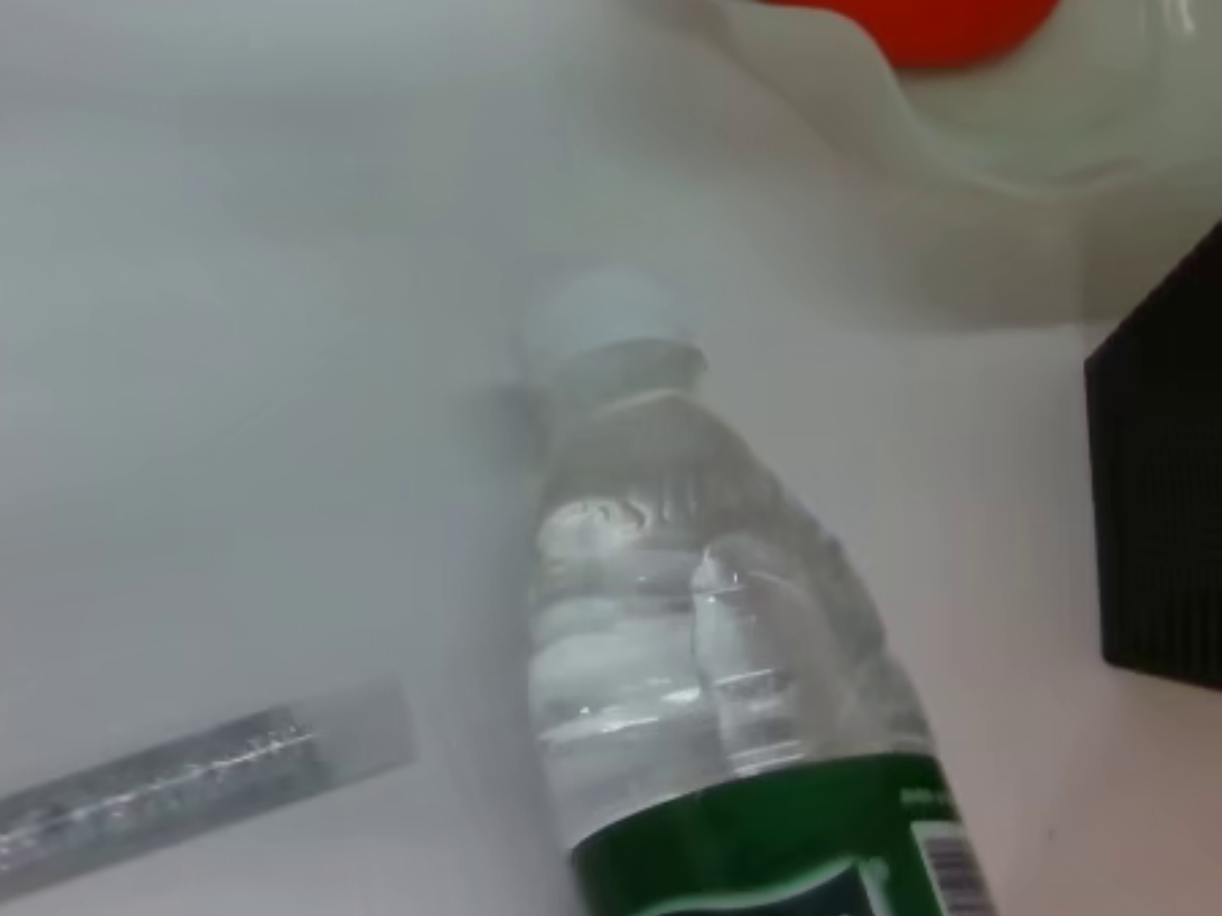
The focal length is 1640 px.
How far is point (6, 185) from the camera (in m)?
0.342
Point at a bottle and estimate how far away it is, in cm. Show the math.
Position in the image: (708, 665)
Opposite edges: (532, 727), (876, 612)
Size in pixels = √((876 - 532)² + (727 - 612)²) = 363 px
Physical size ≈ 5.7 cm
Distance from the camera = focal length · physical size / size in pixels = 1640 · 5.7 / 363 = 25.8 cm
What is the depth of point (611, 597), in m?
0.260
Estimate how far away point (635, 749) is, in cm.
24.4
